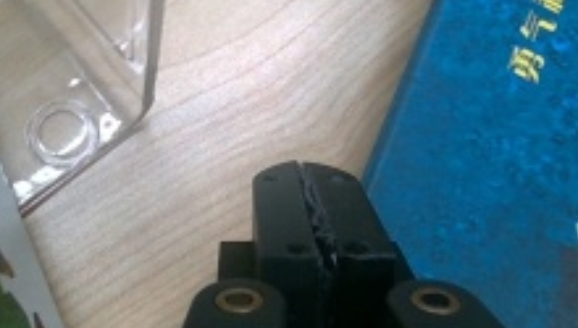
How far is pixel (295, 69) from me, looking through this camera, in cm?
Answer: 14.6 cm
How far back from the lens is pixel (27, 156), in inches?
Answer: 4.9 in
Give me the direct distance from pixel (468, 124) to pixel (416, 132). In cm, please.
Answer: 1.2 cm
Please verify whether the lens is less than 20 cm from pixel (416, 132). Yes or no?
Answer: Yes
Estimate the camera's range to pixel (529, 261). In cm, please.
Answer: 11.5 cm
